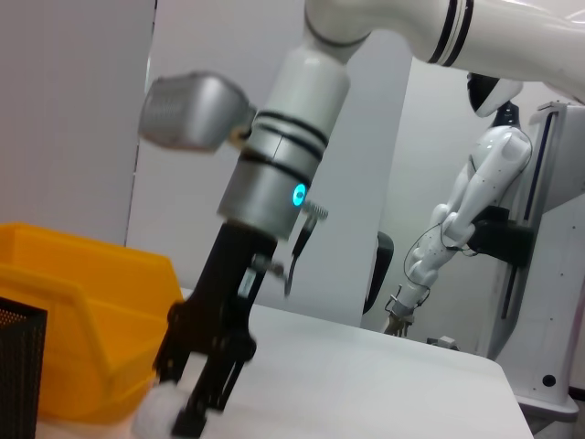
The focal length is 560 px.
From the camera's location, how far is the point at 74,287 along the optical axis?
42.8cm

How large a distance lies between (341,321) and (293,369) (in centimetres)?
27.2

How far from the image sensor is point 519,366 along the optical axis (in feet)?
6.799

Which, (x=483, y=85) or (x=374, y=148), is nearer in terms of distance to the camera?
(x=374, y=148)

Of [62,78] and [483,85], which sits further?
[483,85]

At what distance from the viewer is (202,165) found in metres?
0.899

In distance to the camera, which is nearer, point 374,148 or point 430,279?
point 374,148

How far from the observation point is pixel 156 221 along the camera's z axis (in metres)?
0.919

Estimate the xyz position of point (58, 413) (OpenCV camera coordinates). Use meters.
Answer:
(-0.186, 0.156, 0.457)

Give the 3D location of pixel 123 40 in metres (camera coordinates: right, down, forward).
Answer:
(-0.231, -0.258, 0.798)

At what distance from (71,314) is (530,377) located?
2016 mm

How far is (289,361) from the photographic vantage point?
667 millimetres

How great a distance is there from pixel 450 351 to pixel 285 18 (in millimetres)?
552

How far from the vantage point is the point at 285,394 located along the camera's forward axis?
1.897ft

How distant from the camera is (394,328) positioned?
215.5cm

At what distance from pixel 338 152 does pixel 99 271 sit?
43.4 cm

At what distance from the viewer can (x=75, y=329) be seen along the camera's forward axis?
435mm
